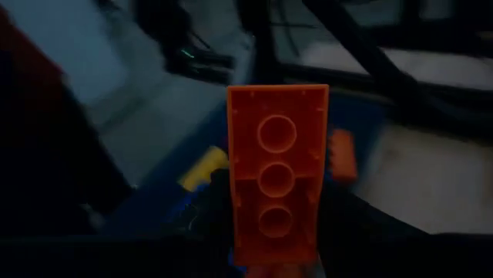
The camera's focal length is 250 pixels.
estimated width of the smooth red plastic brick near 276,112: 3.2 cm
physical length of the smooth red plastic brick near 276,112: 6.2 cm
the smooth red plastic brick near 276,112 depth from viewpoint: 8.4 cm
